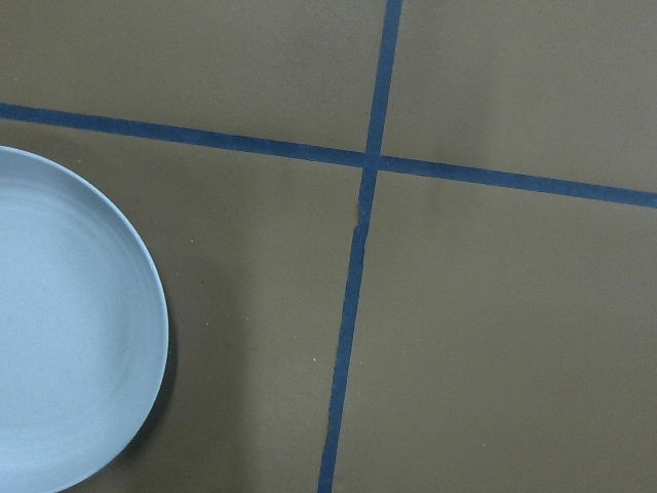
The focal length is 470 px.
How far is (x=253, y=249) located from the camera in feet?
1.064

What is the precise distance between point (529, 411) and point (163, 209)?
0.293 m

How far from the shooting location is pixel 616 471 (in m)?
0.346

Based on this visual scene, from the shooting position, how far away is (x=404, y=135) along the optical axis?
32.1 centimetres

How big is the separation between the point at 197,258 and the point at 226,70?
12.7 cm

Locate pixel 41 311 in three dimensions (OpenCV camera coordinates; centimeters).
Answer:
(-19.3, 4.5, 31.8)

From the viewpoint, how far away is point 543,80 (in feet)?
1.055

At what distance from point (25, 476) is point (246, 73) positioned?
0.303 meters

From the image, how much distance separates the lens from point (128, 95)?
31.3 centimetres

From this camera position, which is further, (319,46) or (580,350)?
(580,350)

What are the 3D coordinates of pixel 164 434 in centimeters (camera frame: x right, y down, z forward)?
(-11.6, 13.3, 33.3)

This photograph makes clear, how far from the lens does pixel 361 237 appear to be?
326 millimetres

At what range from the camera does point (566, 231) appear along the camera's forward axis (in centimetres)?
33.0

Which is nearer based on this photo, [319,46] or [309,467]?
[319,46]

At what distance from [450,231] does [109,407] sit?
25.9 centimetres

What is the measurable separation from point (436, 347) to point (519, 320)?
0.062 m

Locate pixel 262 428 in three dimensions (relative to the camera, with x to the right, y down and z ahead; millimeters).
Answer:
(-48, 130, 335)

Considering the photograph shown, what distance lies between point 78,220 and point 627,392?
399 mm

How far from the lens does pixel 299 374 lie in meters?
0.333

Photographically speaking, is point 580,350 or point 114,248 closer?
point 114,248

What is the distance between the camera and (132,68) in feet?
1.022
